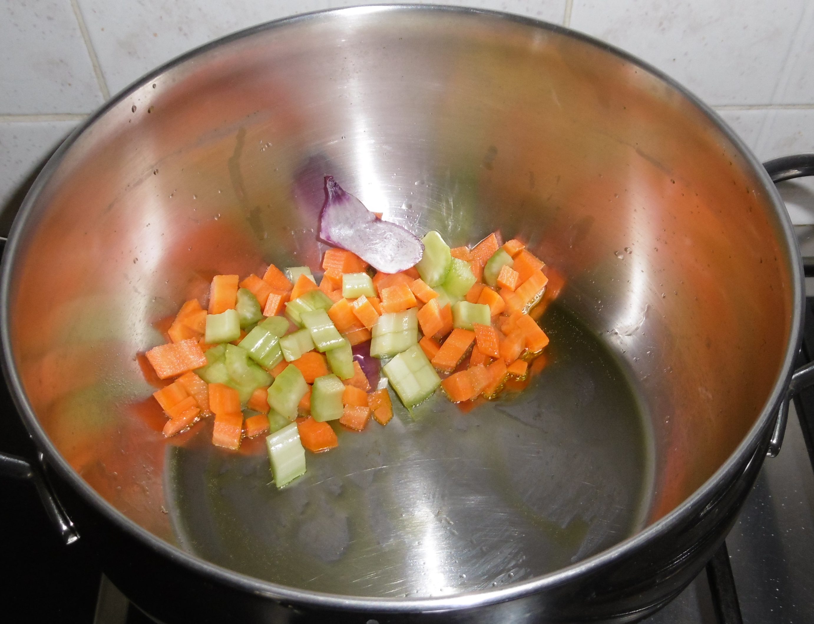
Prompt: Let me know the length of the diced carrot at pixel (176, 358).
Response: 0.019 metres.

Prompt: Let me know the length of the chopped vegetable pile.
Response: 0.142 metres.

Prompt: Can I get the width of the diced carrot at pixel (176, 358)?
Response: 0.011 metres.

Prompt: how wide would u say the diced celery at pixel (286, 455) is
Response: 0.011 metres.

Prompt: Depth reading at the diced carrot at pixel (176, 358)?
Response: 0.342 metres.

